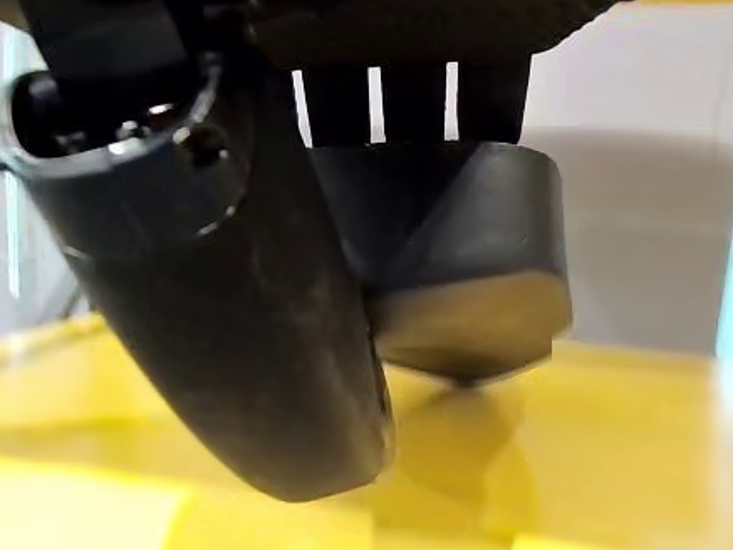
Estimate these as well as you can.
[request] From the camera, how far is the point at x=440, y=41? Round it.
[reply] 3in
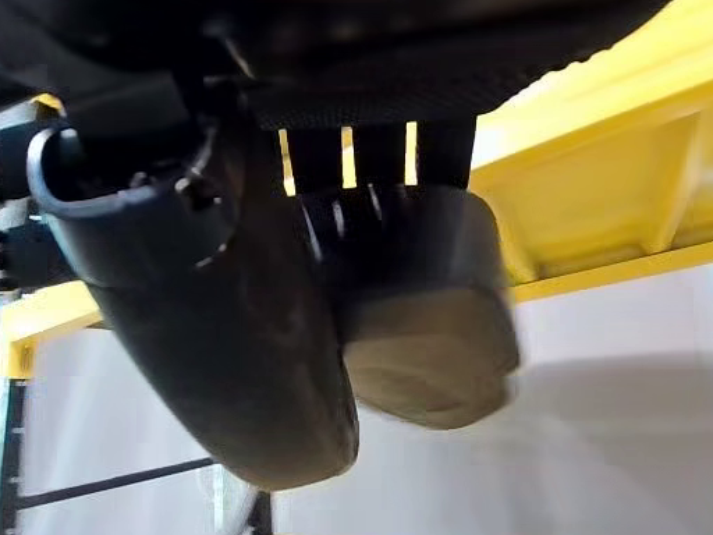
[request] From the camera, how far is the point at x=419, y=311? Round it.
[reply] 3in
